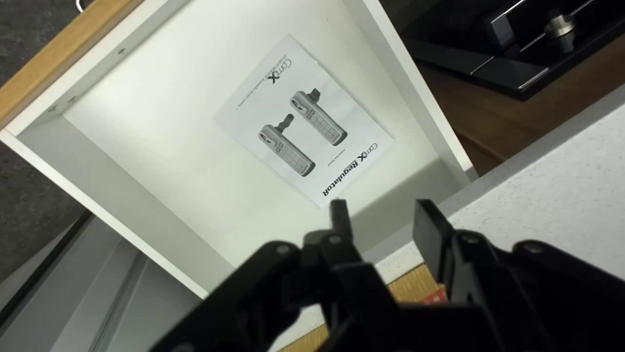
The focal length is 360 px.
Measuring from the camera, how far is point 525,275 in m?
0.12

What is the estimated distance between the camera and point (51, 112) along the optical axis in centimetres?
40.4

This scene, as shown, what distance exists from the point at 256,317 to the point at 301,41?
1.359 ft

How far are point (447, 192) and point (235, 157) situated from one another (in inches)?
13.08

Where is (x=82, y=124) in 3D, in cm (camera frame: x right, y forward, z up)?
(-29.7, 46.0, 6.7)

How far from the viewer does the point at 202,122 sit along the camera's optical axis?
0.48 meters

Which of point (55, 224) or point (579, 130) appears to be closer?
point (579, 130)

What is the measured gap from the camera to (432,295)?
0.37 meters

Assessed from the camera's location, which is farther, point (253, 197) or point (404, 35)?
point (404, 35)

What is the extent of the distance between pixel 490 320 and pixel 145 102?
0.47m

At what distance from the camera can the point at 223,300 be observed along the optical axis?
3.76 inches

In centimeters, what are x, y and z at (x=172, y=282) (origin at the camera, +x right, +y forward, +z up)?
(-24.2, 61.5, -18.2)

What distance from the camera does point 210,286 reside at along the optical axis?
1.598 feet

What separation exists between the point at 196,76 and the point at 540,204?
1.442 ft

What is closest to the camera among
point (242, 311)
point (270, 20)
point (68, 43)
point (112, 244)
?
point (242, 311)

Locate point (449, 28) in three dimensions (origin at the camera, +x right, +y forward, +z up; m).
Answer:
(0.304, 0.802, 0.331)

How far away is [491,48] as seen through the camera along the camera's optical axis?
24.12 inches

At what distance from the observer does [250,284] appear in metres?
0.10

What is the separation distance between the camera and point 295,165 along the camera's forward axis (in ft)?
1.70

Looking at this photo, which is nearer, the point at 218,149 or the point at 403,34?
the point at 218,149

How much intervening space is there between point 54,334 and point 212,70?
0.37 m

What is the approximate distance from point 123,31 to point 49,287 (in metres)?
0.55

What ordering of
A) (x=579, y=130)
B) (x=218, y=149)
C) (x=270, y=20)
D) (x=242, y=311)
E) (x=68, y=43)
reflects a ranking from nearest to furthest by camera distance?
(x=242, y=311), (x=68, y=43), (x=579, y=130), (x=270, y=20), (x=218, y=149)
